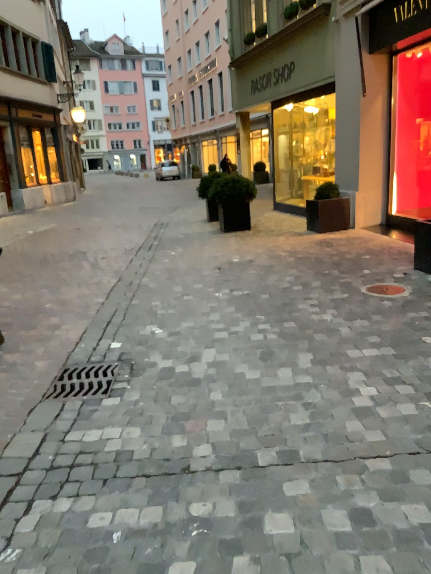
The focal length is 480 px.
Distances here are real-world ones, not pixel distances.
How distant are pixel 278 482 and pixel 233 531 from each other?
31 centimetres

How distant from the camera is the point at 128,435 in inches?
92.0

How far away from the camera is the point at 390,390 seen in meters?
2.54

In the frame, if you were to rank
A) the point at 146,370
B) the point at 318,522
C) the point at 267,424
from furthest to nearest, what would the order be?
the point at 146,370 > the point at 267,424 > the point at 318,522

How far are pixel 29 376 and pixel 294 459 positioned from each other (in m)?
1.85

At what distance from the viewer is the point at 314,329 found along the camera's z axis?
138 inches

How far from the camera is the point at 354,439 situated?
215 centimetres

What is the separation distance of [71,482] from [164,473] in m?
0.39

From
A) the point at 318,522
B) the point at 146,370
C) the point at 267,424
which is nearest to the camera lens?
the point at 318,522

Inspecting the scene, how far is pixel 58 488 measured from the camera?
1977 millimetres

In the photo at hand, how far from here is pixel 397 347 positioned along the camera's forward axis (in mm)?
3057

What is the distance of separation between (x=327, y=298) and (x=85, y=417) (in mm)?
2446

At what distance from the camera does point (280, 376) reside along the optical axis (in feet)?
9.23

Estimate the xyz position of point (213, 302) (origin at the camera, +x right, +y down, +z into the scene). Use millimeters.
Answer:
(-12, 201, 4332)

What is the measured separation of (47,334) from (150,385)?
135cm

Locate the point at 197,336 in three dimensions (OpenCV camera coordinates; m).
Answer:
(-0.13, 0.42, 3.55)

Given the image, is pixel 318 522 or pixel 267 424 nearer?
pixel 318 522

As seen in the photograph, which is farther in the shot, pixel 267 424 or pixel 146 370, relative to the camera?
pixel 146 370

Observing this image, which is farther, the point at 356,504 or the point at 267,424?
the point at 267,424

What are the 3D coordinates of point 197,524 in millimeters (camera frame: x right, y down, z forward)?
(-61, 881, 1717)

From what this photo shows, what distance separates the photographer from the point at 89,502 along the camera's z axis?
1.89m

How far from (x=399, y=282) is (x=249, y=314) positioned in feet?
4.99

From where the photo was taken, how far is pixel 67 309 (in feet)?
14.3
